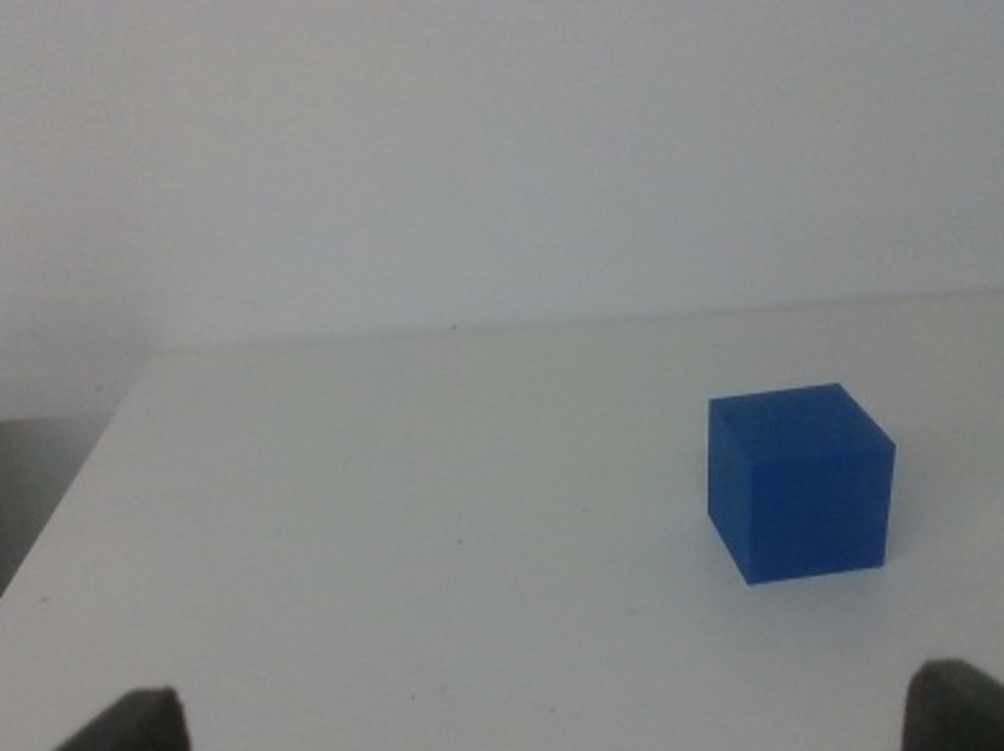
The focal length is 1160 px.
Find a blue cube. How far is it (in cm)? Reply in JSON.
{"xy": [804, 453], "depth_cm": 39.3}
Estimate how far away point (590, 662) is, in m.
0.388
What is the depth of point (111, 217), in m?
0.605
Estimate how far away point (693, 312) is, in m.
0.637
